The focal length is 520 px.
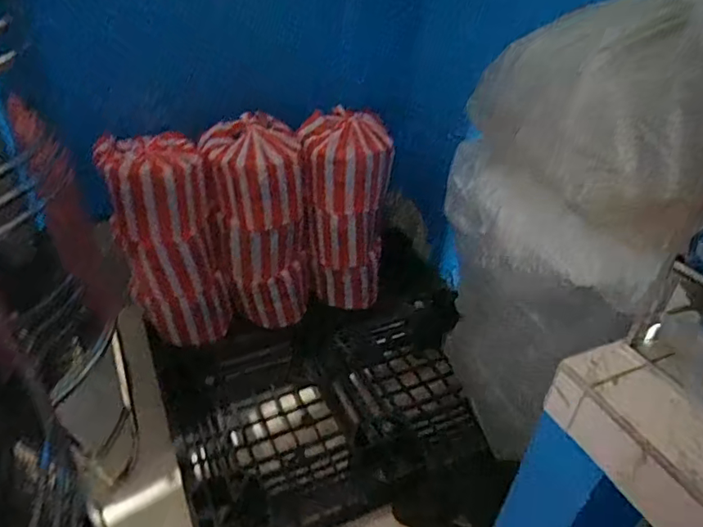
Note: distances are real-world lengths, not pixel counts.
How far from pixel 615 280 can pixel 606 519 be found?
466 mm

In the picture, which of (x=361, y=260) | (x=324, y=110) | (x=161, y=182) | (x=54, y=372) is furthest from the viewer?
(x=361, y=260)

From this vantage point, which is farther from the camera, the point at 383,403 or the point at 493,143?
the point at 383,403

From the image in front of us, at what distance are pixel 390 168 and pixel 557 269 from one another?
2.806 ft

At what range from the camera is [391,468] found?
1.47 metres

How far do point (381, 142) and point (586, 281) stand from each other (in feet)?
2.94

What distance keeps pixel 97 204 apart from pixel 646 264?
1.25 meters

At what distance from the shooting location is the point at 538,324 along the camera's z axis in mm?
1022

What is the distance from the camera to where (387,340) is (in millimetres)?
1828

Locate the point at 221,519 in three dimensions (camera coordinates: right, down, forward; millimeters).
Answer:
(-327, 641, 1282)

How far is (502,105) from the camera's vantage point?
113.3 centimetres

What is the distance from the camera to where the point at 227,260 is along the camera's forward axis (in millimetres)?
1602

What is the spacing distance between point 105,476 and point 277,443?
461 mm

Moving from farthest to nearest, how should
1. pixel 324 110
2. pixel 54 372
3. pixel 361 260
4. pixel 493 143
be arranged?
pixel 361 260
pixel 324 110
pixel 54 372
pixel 493 143

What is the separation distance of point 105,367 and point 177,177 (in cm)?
55.5

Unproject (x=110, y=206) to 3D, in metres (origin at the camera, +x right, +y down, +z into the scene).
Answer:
(-0.655, -0.155, 1.376)

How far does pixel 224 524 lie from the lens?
1284mm

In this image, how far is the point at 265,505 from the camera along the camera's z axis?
4.341ft

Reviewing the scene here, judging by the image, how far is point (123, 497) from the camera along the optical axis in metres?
1.39

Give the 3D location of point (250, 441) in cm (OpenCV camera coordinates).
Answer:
(-29.1, 50.8, 146.6)

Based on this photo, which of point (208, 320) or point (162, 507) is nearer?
point (162, 507)

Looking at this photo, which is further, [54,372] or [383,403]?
[383,403]

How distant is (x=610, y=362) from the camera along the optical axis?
0.78 metres
